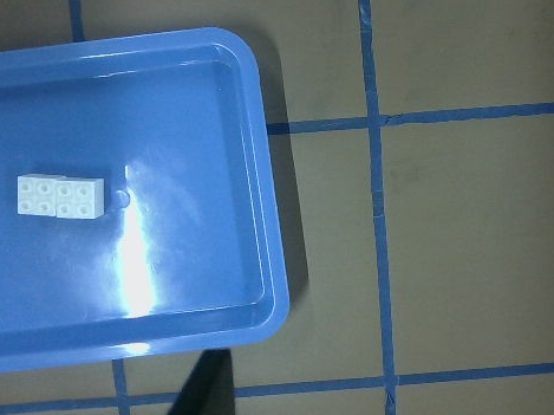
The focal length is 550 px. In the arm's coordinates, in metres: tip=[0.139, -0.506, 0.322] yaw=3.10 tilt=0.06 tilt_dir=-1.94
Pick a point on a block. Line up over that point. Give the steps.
Block: at (78, 195)
Spot straight below the gripper: (363, 205)
Gap right in the picture ≈ -0.241 m
Gap up in the picture ≈ 0.019 m
Picture right, in the arm's axes = (cos(yaw), sin(yaw)) = (cos(3.10), sin(3.10)) = (-0.999, 0.042)
Picture up, in the arm's axes = (-sin(yaw), cos(yaw)) = (-0.042, -0.999)
Move = gap right × picture right + gap up × picture up = -0.241 × (-0.999, 0.042) + 0.019 × (-0.042, -0.999) = (0.240, -0.029) m
Goal = tip + move = (0.139, -0.506) + (0.240, -0.029) = (0.379, -0.535) m
Length of the move = √(0.240² + (-0.029)²) = 0.242 m
Lined up before the move (within 0.02 m)? 0.242 ≥ 0.02, so no
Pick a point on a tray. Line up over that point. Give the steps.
Tray: at (157, 112)
Spot straight below the gripper: (363, 205)
Gap right in the picture ≈ -0.176 m
Gap up in the picture ≈ 0.087 m
Picture right, in the arm's axes = (cos(yaw), sin(yaw)) = (cos(3.10), sin(3.10)) = (-0.999, 0.042)
Picture up, in the arm's axes = (-sin(yaw), cos(yaw)) = (-0.042, -0.999)
Move = gap right × picture right + gap up × picture up = -0.176 × (-0.999, 0.042) + 0.087 × (-0.042, -0.999) = (0.172, -0.094) m
Goal = tip + move = (0.139, -0.506) + (0.172, -0.094) = (0.311, -0.600) m
Length of the move = √(0.172² + (-0.094)²) = 0.196 m
Lined up before the move (within 0.02 m)? 0.196 ≥ 0.02, so no
